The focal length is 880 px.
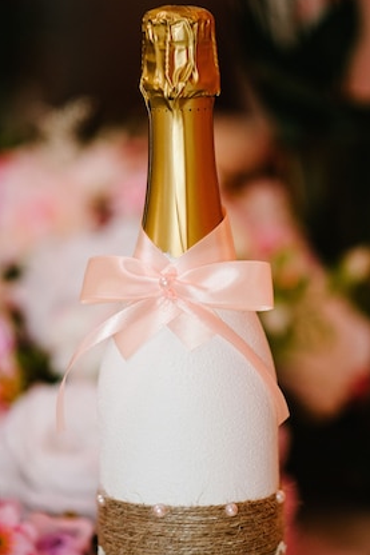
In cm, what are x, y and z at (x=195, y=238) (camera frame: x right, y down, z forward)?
(1, -2, 45)

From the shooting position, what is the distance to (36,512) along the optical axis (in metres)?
0.57

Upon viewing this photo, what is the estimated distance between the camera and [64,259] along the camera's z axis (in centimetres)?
75

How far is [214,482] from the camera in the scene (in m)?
0.44

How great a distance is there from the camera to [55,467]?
1.90ft

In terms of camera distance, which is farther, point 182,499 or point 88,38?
point 88,38

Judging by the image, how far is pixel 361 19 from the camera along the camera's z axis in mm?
919

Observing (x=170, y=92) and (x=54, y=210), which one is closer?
(x=170, y=92)

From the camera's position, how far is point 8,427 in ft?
1.98

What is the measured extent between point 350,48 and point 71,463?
551 mm

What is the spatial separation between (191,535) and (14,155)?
2.02 ft

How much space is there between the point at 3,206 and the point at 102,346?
228mm

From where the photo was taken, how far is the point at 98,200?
913mm

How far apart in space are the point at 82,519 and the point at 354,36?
583 millimetres

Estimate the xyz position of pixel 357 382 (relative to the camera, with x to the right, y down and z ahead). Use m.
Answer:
(0.16, 0.10, 0.83)

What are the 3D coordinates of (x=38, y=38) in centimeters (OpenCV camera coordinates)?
(-30, -49, 183)

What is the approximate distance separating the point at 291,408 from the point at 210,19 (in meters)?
0.47

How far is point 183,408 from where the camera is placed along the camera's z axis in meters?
0.43

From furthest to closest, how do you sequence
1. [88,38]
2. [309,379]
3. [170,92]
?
[88,38] → [309,379] → [170,92]

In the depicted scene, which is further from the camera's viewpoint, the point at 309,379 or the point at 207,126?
the point at 309,379

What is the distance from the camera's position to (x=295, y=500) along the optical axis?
25.9 inches

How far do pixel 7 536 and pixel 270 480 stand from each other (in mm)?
173

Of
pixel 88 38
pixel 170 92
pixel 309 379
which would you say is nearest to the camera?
pixel 170 92
